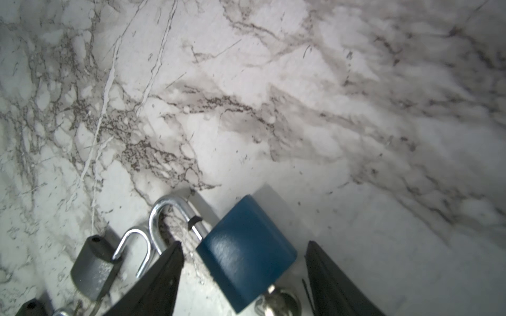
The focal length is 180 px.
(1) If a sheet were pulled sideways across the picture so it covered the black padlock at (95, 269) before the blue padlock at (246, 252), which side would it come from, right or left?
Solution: left
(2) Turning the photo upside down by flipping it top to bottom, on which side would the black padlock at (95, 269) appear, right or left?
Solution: left
